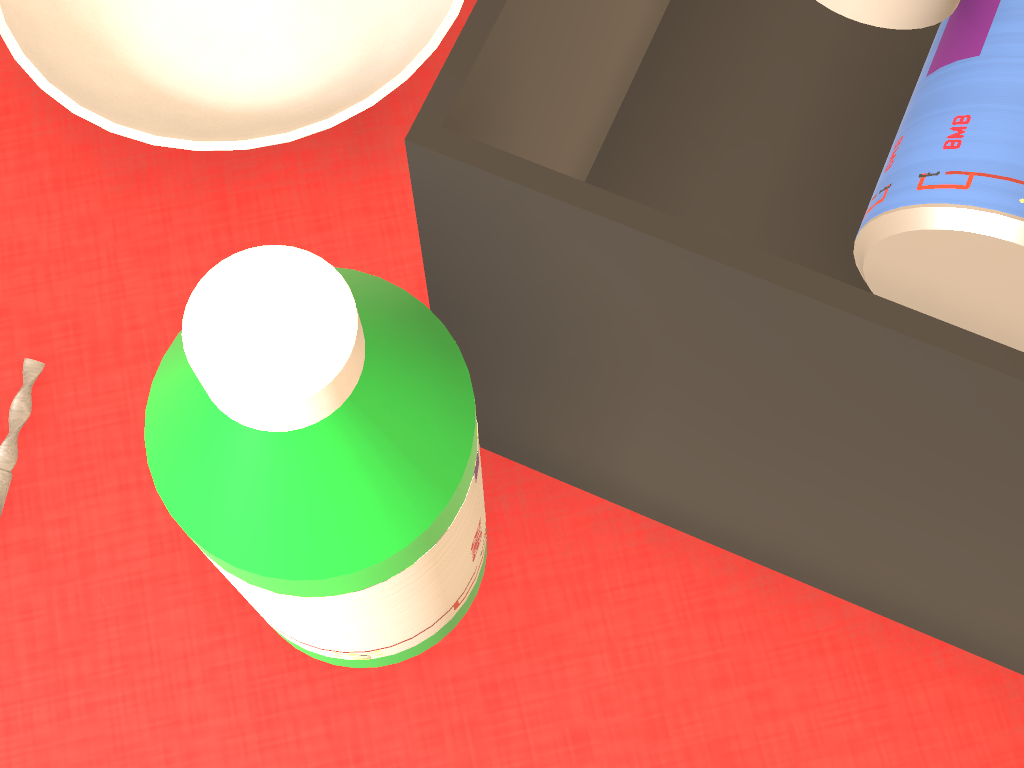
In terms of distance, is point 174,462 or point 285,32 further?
point 285,32

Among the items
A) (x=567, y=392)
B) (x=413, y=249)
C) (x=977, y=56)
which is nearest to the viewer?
(x=567, y=392)

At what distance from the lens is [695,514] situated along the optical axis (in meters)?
0.381

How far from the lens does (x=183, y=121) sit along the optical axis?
0.430 m

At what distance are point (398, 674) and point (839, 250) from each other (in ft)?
0.585

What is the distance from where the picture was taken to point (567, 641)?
1.283 feet

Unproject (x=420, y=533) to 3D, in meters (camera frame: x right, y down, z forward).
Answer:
(-0.018, 0.030, 0.284)

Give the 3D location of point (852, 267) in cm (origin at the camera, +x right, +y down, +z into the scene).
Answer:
(10.1, -3.4, 42.5)

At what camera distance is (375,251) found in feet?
1.412

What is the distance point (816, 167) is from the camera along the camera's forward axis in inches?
17.16

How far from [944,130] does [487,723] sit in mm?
196

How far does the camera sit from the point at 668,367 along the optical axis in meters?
0.295

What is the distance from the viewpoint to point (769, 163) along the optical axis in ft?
1.431

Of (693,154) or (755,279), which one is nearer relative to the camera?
(755,279)

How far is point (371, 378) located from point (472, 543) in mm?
90

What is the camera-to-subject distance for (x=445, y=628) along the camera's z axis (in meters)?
0.383

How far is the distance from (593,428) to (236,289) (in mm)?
127
